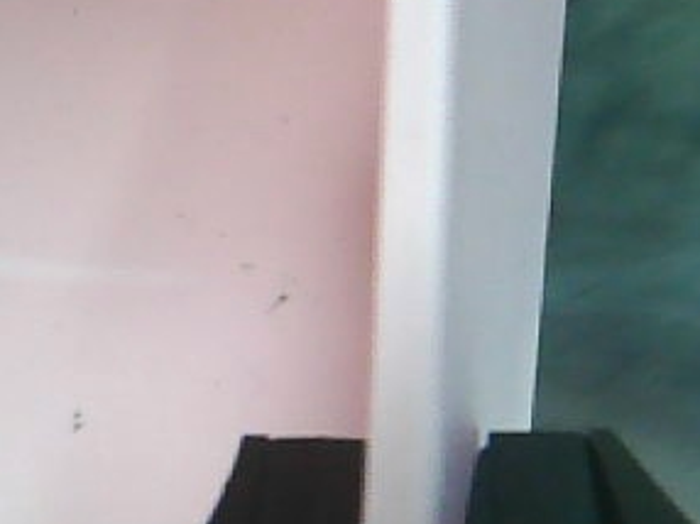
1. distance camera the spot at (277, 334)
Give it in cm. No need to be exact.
20
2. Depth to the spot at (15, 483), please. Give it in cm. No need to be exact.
20
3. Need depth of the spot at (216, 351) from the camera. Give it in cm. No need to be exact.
20
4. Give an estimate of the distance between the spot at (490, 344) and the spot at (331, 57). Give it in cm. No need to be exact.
8
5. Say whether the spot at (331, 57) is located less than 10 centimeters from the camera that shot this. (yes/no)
no
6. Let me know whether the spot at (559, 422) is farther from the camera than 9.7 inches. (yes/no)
yes
